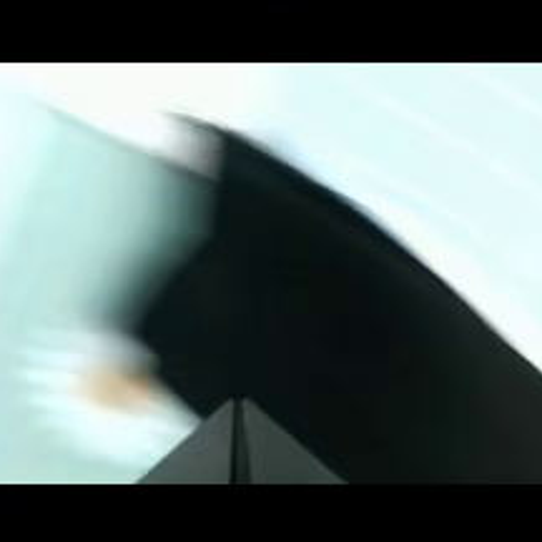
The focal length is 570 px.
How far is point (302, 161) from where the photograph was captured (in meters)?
0.49

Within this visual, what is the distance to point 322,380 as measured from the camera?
1.423ft

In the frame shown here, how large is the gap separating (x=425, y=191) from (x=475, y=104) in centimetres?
8.5

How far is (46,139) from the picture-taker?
482 mm

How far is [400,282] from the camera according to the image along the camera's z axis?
1.468 feet

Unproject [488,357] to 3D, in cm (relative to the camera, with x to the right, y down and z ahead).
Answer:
(16.2, 6.5, 43.9)

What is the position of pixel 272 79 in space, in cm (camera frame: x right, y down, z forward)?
(0.1, -16.1, 49.4)

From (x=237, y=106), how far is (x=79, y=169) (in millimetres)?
143

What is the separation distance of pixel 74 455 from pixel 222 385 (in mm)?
143

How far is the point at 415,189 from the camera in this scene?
48.9cm

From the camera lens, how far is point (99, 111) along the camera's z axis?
1.597 ft

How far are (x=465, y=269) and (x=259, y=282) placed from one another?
17.1 cm

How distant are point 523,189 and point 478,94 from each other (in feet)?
0.29

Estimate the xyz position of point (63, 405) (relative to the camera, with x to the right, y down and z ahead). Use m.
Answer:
(-0.172, 0.111, 0.462)

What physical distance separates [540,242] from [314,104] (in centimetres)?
21.8

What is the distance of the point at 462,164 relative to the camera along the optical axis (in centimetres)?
49.4

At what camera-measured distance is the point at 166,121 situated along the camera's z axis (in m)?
0.49

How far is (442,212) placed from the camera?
488 millimetres
